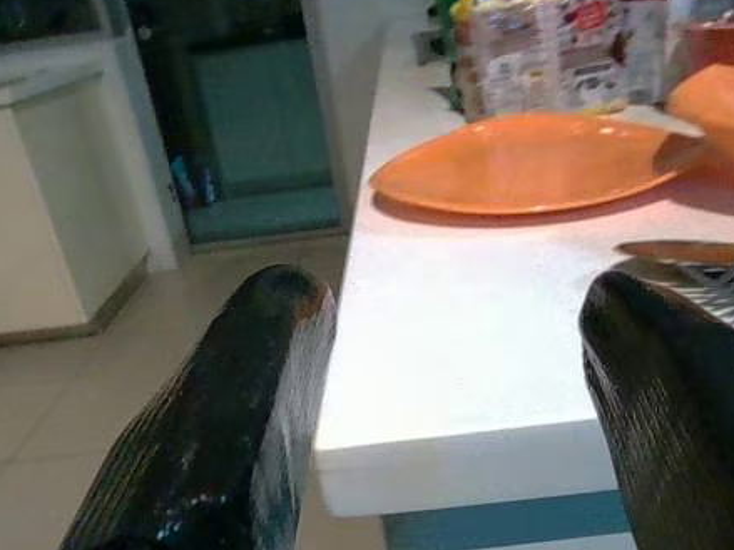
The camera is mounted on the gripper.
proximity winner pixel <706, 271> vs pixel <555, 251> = pixel <706, 271>
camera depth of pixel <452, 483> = 25.2 centimetres
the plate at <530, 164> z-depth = 50.5 centimetres
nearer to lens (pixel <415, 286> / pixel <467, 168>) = pixel <415, 286>
